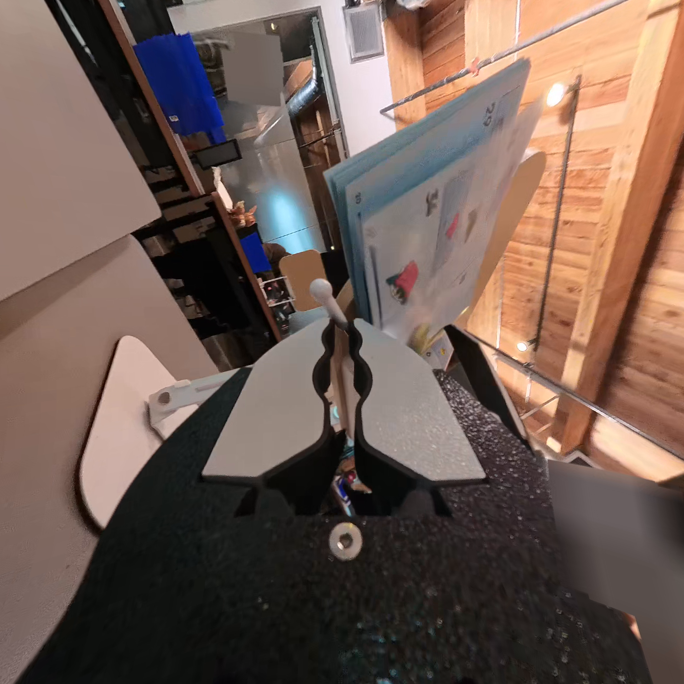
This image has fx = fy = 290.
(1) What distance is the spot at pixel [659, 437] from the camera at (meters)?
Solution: 2.49
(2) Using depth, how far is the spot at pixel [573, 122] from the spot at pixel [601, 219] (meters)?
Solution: 0.81
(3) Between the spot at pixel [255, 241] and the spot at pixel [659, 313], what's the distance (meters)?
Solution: 2.93
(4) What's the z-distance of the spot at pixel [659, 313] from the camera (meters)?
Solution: 2.15
